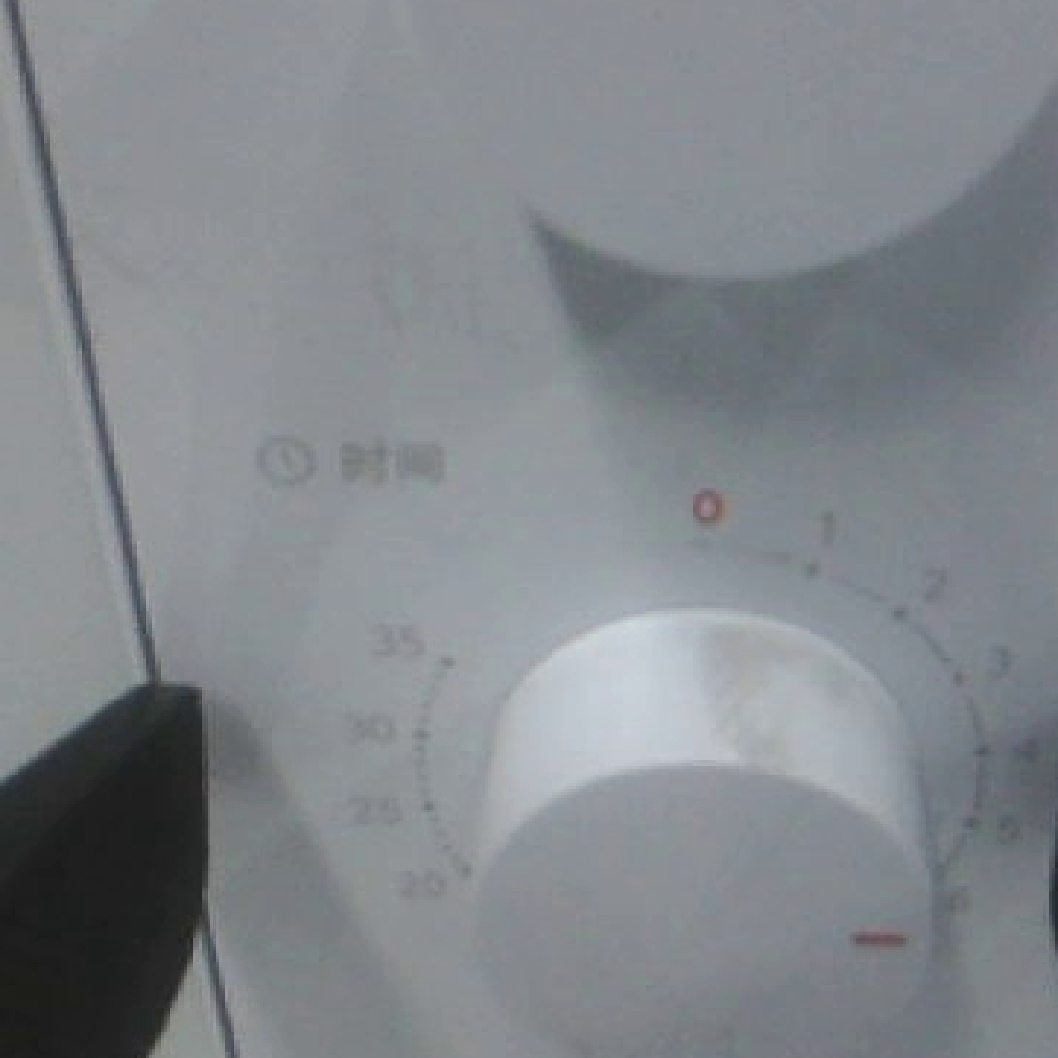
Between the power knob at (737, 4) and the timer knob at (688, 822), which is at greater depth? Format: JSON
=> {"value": "timer knob"}
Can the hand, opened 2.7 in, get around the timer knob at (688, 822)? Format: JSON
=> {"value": true}
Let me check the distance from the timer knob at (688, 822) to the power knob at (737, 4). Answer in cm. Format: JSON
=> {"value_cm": 6}
